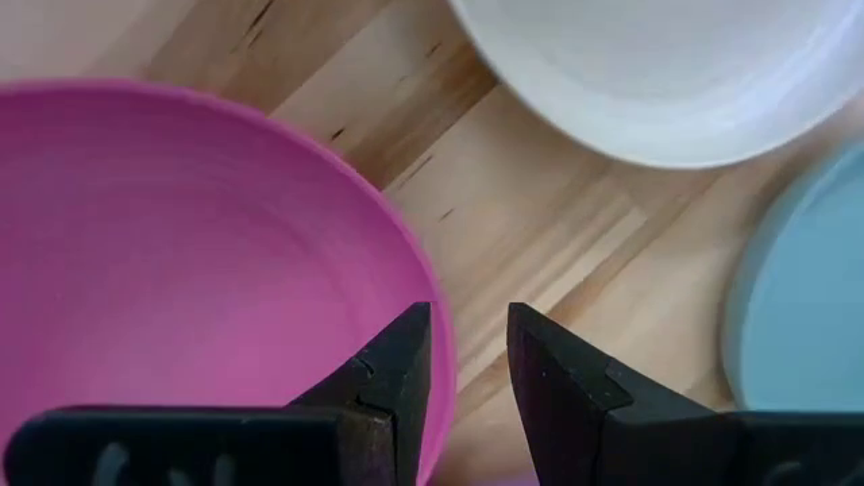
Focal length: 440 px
Input: In the photo, does the blue plate seen at column 793, row 326 appear to the left of the hand? Format: JSON
Output: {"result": false}
Input: Looking at the gripper, is the pale pink plate seen at column 213, row 262 off to its left or its right? Format: JSON
Output: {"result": "left"}
Input: The pale pink plate seen at column 213, row 262: still ahead of the fingertips after they advance 10 cm in the direction they face? Format: JSON
Output: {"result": false}
Input: What's the remaining forward stroke to the blue plate seen at column 793, row 326? (Unit: cm) Format: JSON
Output: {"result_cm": 10.4}
